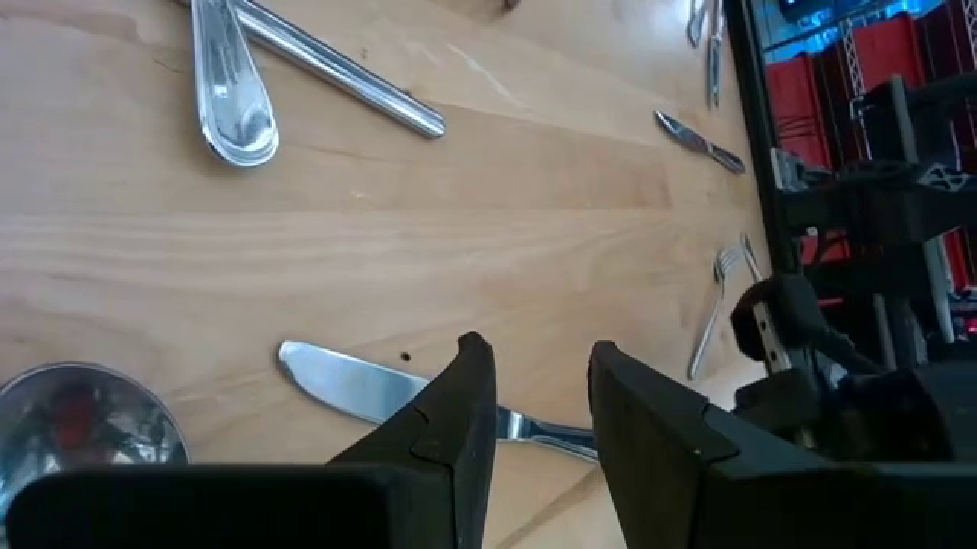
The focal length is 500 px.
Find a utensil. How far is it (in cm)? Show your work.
Position in the image: (238, 127)
Edges: (197, 90), (259, 73)
Size in pixels = √((259 - 197)² + (90 - 73)²) = 64 px
Real size ≈ 1.9 cm
Depth = focal length · real size / size in pixels = 500 · 1.9 / 64 = 14.8 cm
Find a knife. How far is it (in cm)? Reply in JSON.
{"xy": [361, 388], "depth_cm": 17.2}
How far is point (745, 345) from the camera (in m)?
0.336
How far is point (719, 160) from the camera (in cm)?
49.5
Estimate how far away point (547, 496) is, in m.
0.238
